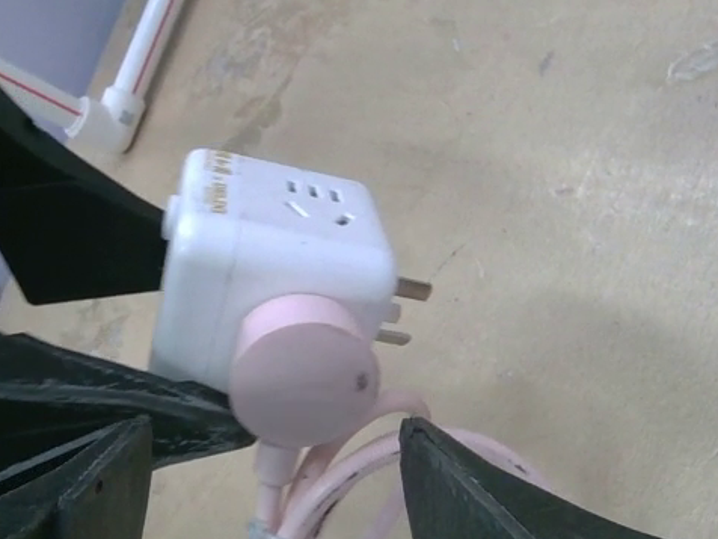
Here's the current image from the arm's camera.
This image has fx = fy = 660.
Input: Does the camera see point (49, 3) from a shorter distance than point (685, 174)?
Output: no
Input: Would point (445, 535) be more than 5 cm from the camera in this shot?
Output: yes
Input: Given point (67, 298) and point (163, 421), return the one farther from the camera.
Output: point (67, 298)
Input: What is the distance between the camera and point (457, 509) in cm?
Output: 10.0 cm
Input: So how far is point (67, 298) from point (457, 509) in cm?
Output: 16.7 cm
Input: How far is point (573, 269) from where the picture was taken in cm?
Output: 25.9 cm
Input: Estimate the real-world distance between point (445, 535) and point (573, 269). Report lengths in cm.
Output: 17.2 cm
